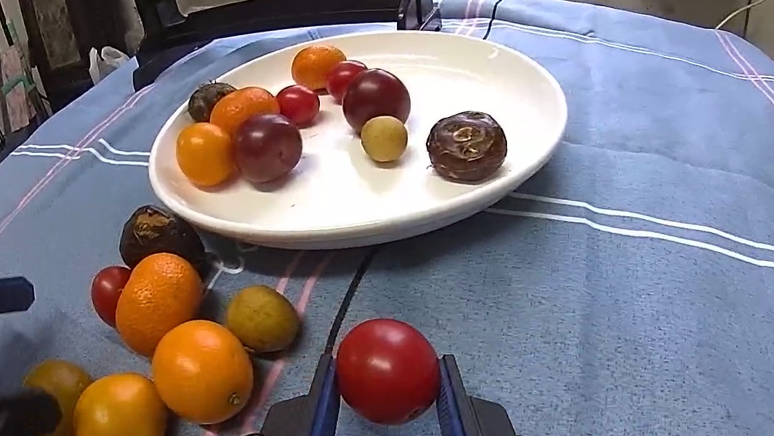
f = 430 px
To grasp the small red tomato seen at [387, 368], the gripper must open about 28 mm.
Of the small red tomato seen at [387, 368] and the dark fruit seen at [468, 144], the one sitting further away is the dark fruit.
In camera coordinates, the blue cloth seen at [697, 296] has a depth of 150 mm.
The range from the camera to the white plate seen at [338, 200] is 214 mm.
